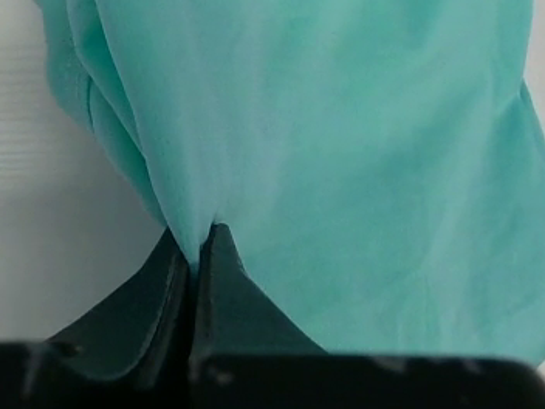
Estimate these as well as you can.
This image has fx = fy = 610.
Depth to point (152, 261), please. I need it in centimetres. 11.3 centimetres
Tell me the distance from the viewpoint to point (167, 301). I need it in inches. 3.7 inches
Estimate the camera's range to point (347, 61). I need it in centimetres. 23.3 centimetres
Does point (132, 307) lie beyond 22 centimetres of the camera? nope
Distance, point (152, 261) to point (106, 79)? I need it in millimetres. 56 millimetres
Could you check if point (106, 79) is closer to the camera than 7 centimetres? nope
